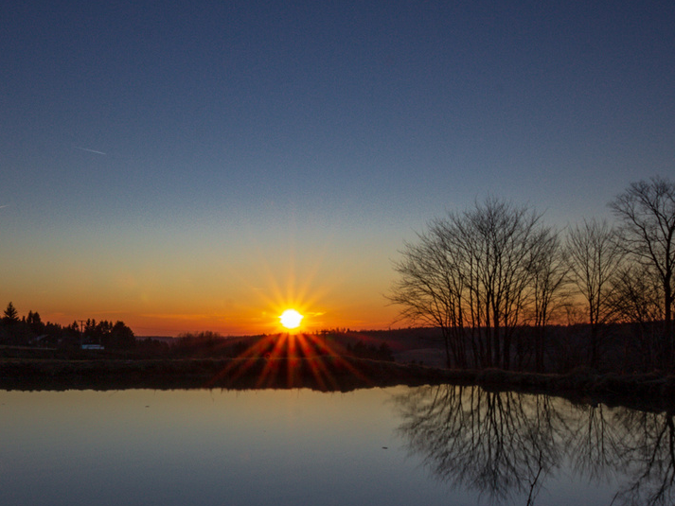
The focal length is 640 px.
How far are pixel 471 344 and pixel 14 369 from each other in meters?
18.8

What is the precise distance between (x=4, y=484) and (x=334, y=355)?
77.5 ft

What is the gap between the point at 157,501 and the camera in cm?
581

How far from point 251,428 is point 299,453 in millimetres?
2351

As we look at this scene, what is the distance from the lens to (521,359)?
28.3 meters

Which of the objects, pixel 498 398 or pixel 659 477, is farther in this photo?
pixel 498 398

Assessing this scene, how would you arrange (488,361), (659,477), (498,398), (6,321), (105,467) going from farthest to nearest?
(6,321), (488,361), (498,398), (659,477), (105,467)

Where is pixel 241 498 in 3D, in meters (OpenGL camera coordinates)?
(-0.97, -2.49, -6.11)

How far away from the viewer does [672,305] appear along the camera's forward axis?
78.7 ft

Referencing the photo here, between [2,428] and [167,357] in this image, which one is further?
[167,357]

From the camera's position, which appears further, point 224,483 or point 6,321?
point 6,321

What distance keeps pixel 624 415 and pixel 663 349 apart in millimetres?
10891

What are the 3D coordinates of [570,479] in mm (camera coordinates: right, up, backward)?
(2649, -2727, -7949)

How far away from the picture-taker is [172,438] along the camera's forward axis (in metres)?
9.33

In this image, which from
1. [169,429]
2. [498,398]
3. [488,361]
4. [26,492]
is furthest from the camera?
[488,361]

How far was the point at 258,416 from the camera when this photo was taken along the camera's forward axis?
12567mm

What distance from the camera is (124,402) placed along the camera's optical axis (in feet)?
46.3

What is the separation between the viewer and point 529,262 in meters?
28.6

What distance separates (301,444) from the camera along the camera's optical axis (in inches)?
368

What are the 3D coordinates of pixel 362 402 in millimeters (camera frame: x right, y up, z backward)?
(506, -3846, -16127)

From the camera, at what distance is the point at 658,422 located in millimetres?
13184

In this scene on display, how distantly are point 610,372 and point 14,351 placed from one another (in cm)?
2773

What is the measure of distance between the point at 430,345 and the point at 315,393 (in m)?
14.7
